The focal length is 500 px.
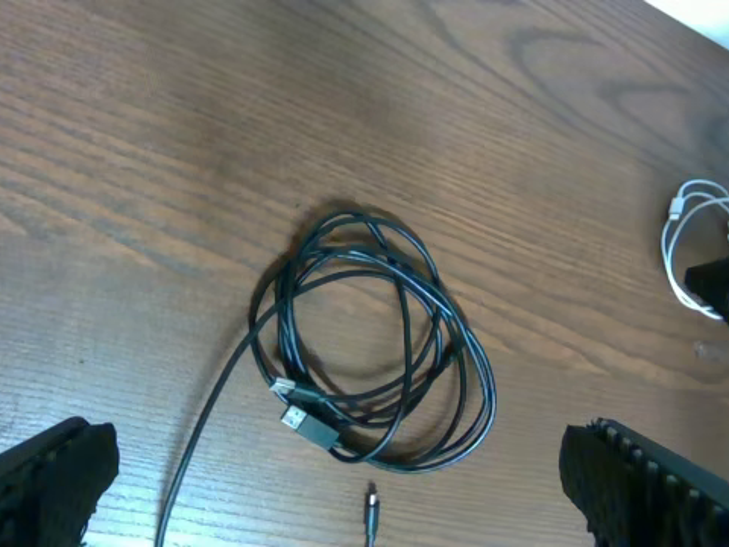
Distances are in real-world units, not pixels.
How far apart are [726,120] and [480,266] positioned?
0.34 meters

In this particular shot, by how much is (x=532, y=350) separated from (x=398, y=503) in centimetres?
15.9

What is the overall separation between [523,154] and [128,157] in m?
0.30

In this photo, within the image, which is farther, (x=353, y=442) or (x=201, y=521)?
(x=353, y=442)

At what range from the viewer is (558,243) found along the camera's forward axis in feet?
1.37

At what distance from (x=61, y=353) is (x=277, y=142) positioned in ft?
0.61

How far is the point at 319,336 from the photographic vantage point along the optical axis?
336 millimetres

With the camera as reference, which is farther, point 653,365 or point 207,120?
point 653,365

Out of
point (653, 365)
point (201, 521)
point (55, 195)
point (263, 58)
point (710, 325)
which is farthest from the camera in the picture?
point (710, 325)

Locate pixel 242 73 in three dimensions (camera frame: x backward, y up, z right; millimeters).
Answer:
(-324, 133, -82)

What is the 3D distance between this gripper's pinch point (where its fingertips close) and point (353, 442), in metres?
0.26

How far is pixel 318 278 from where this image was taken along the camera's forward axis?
337mm

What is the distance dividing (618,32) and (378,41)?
0.811 feet

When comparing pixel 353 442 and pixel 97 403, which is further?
pixel 353 442

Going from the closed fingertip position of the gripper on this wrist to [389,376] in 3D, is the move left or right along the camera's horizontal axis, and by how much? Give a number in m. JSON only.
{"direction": "right", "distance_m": 0.023}

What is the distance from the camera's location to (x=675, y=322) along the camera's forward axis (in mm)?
468

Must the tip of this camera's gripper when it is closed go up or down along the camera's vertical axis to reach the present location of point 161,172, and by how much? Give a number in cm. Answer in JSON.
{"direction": "up", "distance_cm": 9.7}

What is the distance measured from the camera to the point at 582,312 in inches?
16.75

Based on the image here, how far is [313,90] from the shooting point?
342 millimetres

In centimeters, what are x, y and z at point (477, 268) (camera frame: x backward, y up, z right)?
(-38.7, 0.4, 8.7)

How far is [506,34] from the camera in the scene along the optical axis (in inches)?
16.11

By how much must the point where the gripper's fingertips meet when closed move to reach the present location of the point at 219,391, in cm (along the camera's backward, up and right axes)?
(-21.2, -4.0, -8.6)

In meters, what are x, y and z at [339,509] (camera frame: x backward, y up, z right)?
(-0.335, -0.161, -0.018)

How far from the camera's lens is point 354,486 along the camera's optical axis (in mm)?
341

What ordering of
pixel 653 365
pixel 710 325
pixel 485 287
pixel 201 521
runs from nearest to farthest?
1. pixel 201 521
2. pixel 485 287
3. pixel 653 365
4. pixel 710 325

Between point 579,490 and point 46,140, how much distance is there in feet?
1.03

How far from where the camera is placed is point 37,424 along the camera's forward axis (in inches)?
10.59
